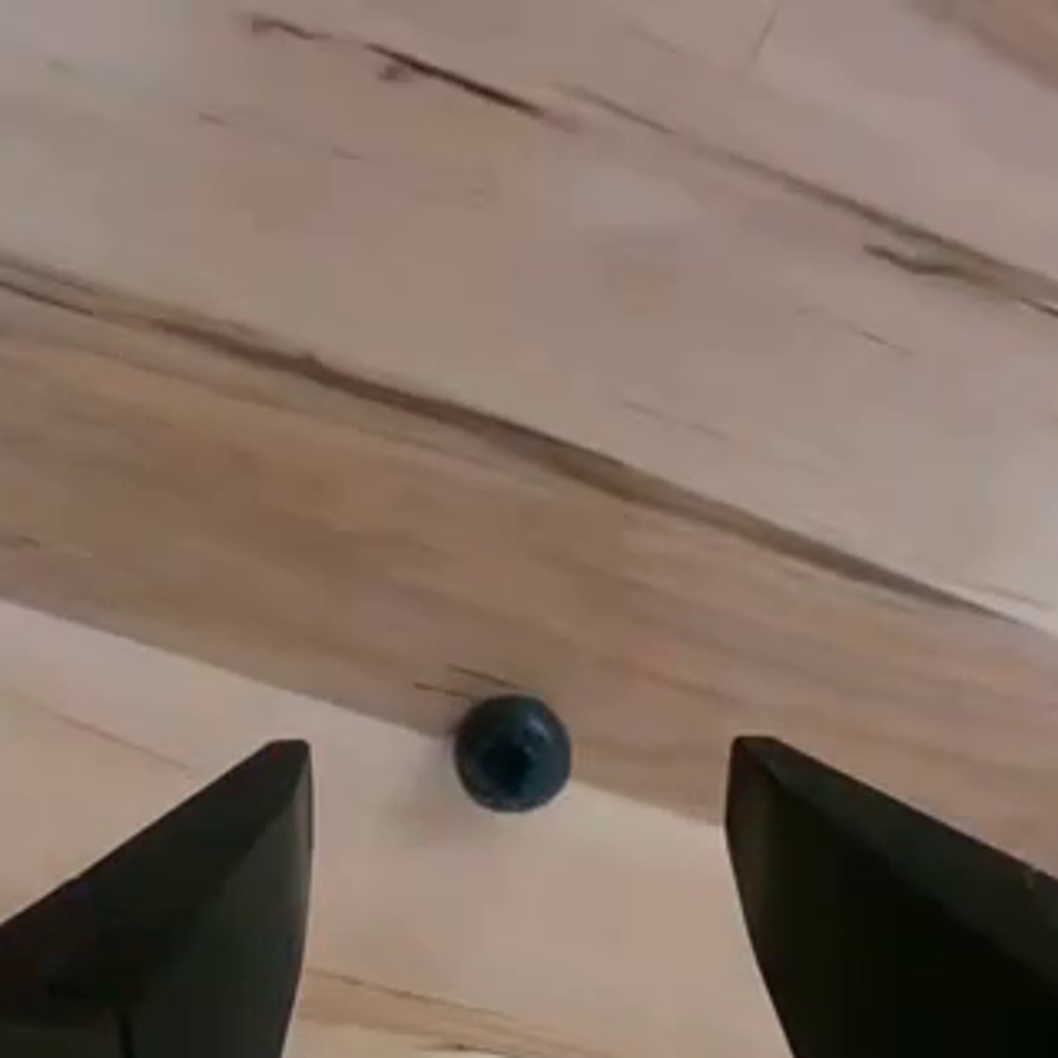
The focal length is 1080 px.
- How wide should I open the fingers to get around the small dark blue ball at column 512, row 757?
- 1.5 centimeters
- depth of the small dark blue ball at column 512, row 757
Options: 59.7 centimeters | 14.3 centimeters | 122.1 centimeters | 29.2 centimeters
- 14.3 centimeters
